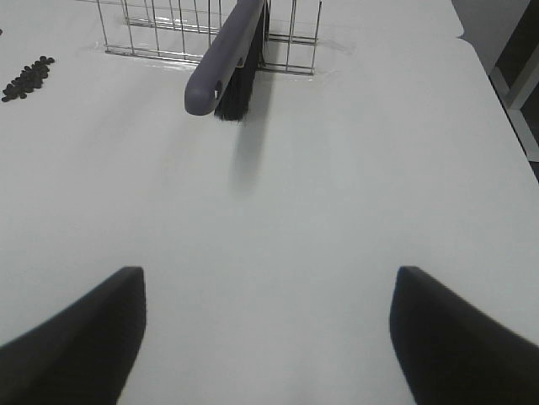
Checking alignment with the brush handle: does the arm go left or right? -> left
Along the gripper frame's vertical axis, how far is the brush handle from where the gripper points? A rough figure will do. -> 5 centimeters up
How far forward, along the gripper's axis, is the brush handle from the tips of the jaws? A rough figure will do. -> 32 centimeters
